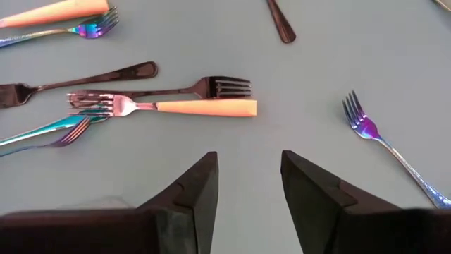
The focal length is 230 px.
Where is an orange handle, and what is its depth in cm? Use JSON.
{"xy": [230, 106], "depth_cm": 26.0}
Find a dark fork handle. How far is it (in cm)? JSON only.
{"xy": [143, 70], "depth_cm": 26.7}
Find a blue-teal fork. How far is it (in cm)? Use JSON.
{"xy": [362, 124], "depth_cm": 28.0}
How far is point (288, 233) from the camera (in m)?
0.263
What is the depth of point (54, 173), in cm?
24.9
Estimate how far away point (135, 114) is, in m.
0.263
